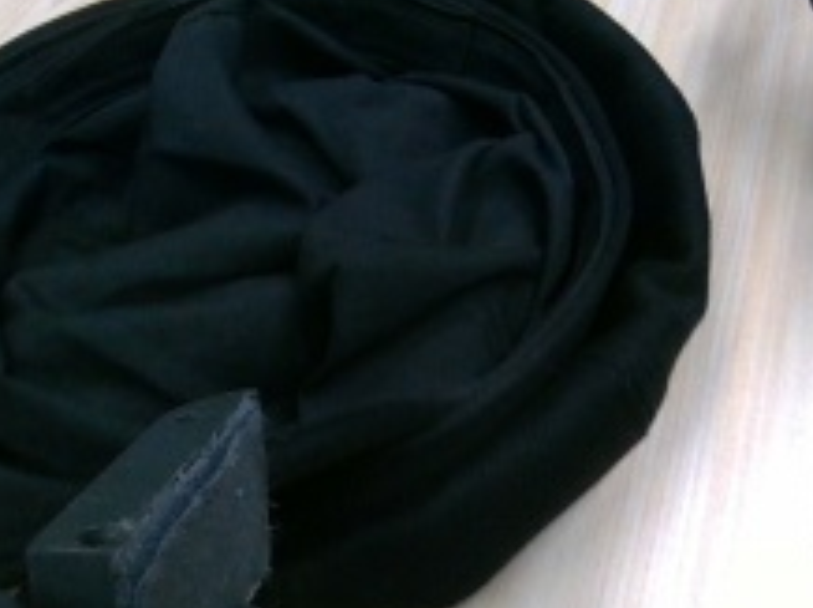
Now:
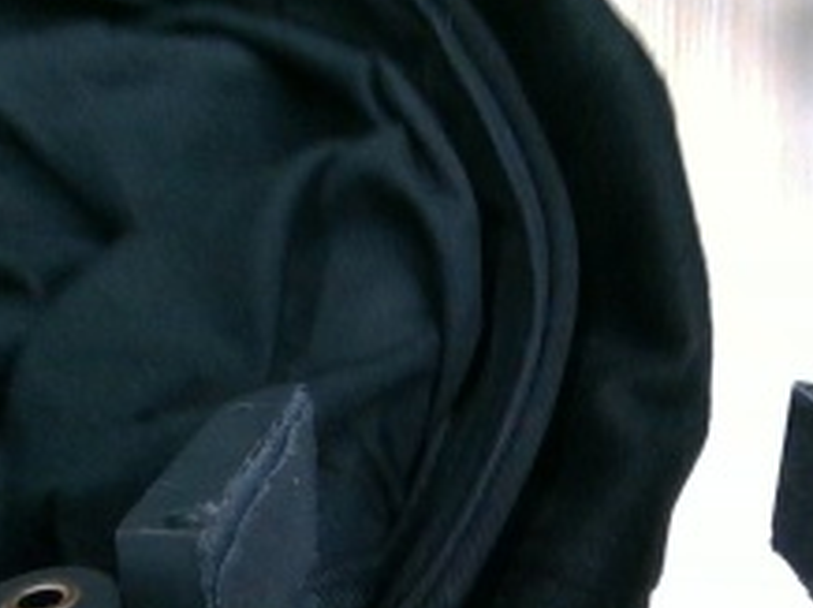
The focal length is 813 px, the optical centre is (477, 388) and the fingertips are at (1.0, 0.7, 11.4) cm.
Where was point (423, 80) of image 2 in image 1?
[548, 111]
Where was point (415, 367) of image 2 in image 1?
[526, 262]
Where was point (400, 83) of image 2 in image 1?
[534, 110]
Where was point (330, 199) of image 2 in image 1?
[486, 168]
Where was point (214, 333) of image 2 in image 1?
[412, 230]
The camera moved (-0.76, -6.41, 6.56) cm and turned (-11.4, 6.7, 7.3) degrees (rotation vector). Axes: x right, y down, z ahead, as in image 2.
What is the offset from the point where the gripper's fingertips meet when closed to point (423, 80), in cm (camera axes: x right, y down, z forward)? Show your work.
Same point in image 1: (548, 111)
Lens distortion: small
Without the rotation = (548, 111) rotated by (11.4, -6.7, -7.3) degrees = (405, -86)
Shift in y = -86 - 80 = -166 px
Pixels from centre = -86 - 388 = -474 px
Depth = (focal length * move down - pixels from centre * move ahead) / shift = (813 * (-6.41) - (-474) * 6.56) / (-166) = (-5211.33 - (-3109.44)) / (-166) = -2101.89 / (-166) = 12.7 cm
Right of the camera = (x - centre x) * depth / focal length = (423 - 477) * 12.7 / 813 = -0.8 cm
Down from the camera = (y - centre y) * depth / focal length = (80 - 388) * 12.7 / 813 = -4.8 cm
From the fingertips = (right, down, depth) - fingertips = (-0.8, -4.8, 12.7) - (1.0, 0.7, 11.4) = (-1.8, -5.5, 1.3) cm
Would the fingertips close on that exact spot? no
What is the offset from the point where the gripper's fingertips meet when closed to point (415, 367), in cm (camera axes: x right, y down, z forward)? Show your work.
Same point in image 1: (526, 262)
Lens distortion: small
Without the rotation = (526, 262) rotated by (11.4, -6.7, -7.3) degrees = (403, 89)
Shift in y = 89 - 367 = -278 px
Pixels from centre = 89 - 388 = -299 px
Depth = (focal length * move down - pixels from centre * move ahead) / shift = (813 * (-6.41) - (-299) * 6.56) / (-278) = (-5211.33 - (-1961.44)) / (-278) = -3249.89 / (-278) = 11.7 cm
Right of the camera = (x - centre x) * depth / focal length = (415 - 477) * 11.7 / 813 = -0.9 cm
Down from the camera = (y - centre y) * depth / focal length = (367 - 388) * 11.7 / 813 = -0.3 cm
From the fingertips = (right, down, depth) - fingertips = (-0.9, -0.3, 11.7) - (1.0, 0.7, 11.4) = (-1.9, -1.0, 0.3) cm
Would the fingertips close on that exact spot? maybe
